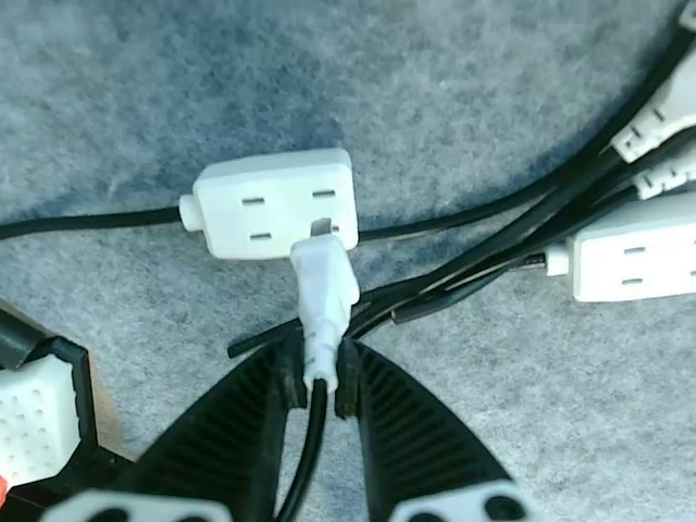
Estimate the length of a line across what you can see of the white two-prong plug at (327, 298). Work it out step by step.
Physical size ≈ 4.1 cm
Endpoints: (320, 235), (337, 384)
Size in pixels = sqrt((337 - 320)^2 + (384 - 235)^2) = 150 px
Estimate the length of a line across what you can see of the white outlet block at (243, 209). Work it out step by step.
Physical size ≈ 5.8 cm
Endpoints: (181, 216), (354, 198)
Size in pixels = sqrt((354 - 181)^2 + (216 - 198)^2) = 174 px
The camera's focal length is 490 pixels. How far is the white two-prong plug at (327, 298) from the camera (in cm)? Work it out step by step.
Distance from the camera = focal length * physical size / size in pixels = 490 * 4.1 / 150 = 13.4 cm
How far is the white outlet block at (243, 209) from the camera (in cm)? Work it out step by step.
Distance from the camera = focal length * physical size / size in pixels = 490 * 5.8 / 174 = 16.3 cm
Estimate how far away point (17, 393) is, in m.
0.20
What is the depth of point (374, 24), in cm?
14.9
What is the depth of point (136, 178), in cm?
17.2
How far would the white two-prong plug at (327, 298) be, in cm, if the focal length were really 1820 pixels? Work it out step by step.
Distance from the camera = focal length * physical size / size in pixels = 1820 * 4.1 / 150 = 49.7 cm
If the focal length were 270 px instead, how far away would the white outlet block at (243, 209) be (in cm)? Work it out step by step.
Distance from the camera = focal length * physical size / size in pixels = 270 * 5.8 / 174 = 9.0 cm
